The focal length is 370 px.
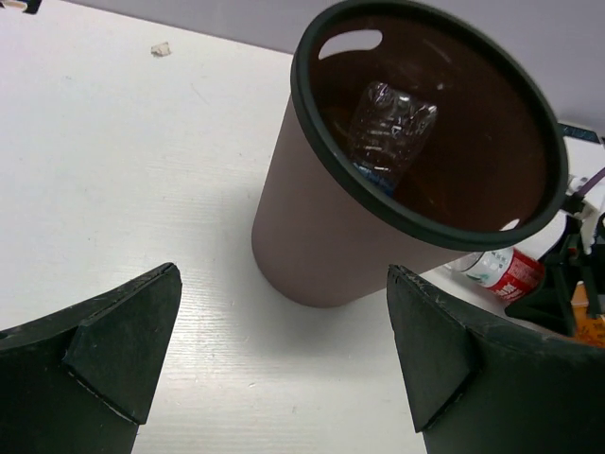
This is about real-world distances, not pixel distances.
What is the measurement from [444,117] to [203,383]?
329 millimetres

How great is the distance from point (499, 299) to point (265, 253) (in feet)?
1.095

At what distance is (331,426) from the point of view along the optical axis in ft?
1.211

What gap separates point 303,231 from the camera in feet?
0.894

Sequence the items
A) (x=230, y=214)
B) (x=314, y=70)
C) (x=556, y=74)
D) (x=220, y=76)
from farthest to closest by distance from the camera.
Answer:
(x=556, y=74), (x=220, y=76), (x=230, y=214), (x=314, y=70)

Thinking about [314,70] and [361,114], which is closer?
[314,70]

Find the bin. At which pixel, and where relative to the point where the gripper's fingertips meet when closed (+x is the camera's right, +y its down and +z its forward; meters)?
[321,246], offset (0.024, -0.005, 0.119)

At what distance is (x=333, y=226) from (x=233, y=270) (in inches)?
7.74

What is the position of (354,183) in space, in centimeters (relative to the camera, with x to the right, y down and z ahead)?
(3.0, -2.4, 19.1)

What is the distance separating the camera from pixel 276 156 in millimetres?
280

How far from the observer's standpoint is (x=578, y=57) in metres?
0.585

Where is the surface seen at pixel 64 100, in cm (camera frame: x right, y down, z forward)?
(-27.1, -15.3, 43.1)

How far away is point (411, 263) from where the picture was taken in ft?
0.782

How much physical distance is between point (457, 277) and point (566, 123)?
47.5 cm

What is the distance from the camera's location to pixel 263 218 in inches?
13.88

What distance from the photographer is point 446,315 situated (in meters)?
0.090

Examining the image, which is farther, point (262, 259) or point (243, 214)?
point (243, 214)

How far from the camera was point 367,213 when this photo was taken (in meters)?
0.202
